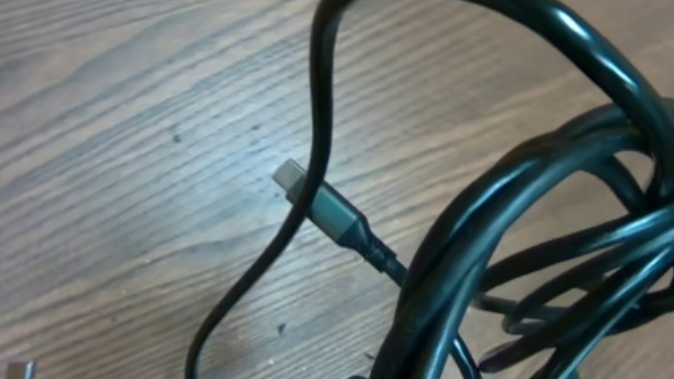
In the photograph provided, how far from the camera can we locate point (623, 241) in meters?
0.10

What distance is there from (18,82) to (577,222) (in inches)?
13.91

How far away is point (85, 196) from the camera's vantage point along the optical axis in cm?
29.0

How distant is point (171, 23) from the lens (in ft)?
1.03

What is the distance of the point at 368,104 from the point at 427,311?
0.27m

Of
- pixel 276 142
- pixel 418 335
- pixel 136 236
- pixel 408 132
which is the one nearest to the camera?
pixel 418 335

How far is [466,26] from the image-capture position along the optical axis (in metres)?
0.36

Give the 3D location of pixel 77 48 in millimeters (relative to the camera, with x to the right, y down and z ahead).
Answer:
(-138, -75, 301)

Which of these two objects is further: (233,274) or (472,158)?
(472,158)

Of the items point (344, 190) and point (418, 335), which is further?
point (344, 190)

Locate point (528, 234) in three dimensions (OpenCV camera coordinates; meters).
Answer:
(0.133, 0.031, 0.347)

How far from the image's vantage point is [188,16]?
317 mm

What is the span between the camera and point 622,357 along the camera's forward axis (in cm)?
35.0

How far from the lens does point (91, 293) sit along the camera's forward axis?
283 millimetres

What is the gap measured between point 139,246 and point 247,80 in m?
0.11

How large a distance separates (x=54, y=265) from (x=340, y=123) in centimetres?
17.3

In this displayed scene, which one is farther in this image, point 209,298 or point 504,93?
point 504,93

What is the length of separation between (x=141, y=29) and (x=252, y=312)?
0.561 feet

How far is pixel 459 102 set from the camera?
13.77 inches

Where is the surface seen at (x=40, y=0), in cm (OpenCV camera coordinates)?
(-15.6, -10.0, 30.1)

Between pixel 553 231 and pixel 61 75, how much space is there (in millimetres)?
317

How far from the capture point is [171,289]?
0.29 meters

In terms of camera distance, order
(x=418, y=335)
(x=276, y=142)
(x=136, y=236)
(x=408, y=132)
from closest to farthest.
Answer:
(x=418, y=335)
(x=136, y=236)
(x=276, y=142)
(x=408, y=132)
